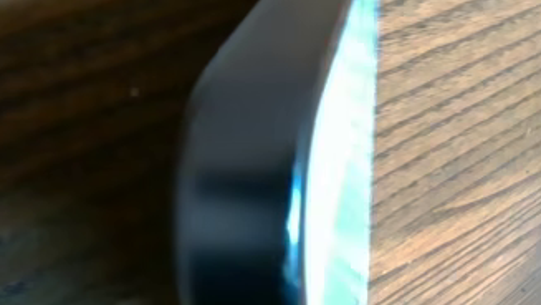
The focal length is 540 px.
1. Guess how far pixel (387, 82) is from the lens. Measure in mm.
approximately 116 millimeters
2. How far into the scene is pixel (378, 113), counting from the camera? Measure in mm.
approximately 118 millimeters
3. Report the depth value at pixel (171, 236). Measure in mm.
approximately 95 millimeters
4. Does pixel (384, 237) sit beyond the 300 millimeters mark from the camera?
no
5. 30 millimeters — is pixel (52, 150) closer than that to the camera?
no
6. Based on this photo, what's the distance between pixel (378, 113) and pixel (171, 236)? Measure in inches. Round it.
approximately 2 inches
